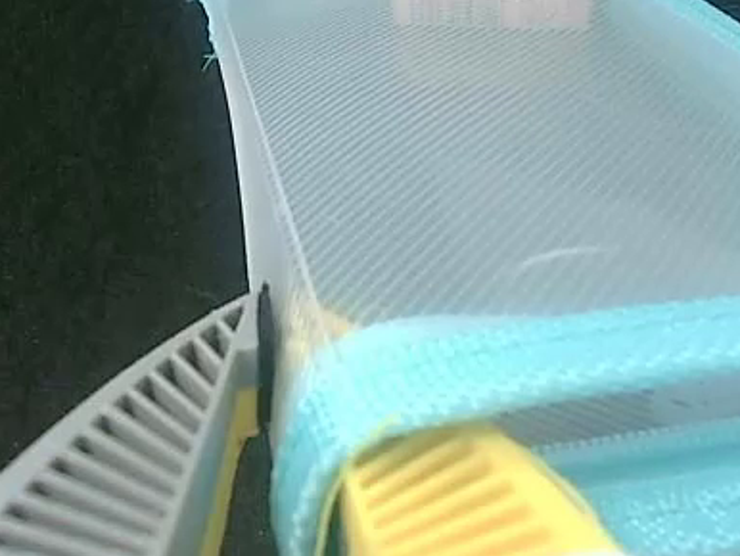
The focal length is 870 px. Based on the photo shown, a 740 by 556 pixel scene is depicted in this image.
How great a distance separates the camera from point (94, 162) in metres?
0.279

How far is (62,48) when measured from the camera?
287mm

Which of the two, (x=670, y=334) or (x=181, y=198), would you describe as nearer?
(x=670, y=334)

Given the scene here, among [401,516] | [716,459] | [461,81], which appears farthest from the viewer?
[461,81]

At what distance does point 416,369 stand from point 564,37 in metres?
0.201

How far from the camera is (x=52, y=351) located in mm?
267

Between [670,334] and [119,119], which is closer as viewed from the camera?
[670,334]

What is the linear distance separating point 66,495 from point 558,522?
0.050 meters

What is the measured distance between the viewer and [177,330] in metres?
0.268

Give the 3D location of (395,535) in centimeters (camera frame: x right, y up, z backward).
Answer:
(0.2, -2.4, -8.6)

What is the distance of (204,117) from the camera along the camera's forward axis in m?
0.283

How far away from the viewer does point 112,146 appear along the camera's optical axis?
28.0cm

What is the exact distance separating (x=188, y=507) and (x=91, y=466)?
0.038 feet

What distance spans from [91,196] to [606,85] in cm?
16.3

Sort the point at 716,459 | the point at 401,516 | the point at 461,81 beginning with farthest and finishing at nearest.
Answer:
the point at 461,81 > the point at 716,459 > the point at 401,516

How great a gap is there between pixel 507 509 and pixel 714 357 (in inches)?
1.46

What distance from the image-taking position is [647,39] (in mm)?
265

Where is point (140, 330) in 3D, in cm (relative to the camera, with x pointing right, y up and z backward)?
(-7.0, -1.6, -26.8)

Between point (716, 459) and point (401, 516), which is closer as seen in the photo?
point (401, 516)

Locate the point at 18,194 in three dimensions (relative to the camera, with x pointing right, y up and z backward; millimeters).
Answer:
(-112, 27, -276)

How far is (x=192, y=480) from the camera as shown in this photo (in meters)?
0.099

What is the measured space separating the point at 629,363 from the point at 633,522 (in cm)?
2.8

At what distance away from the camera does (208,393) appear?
4.32 inches
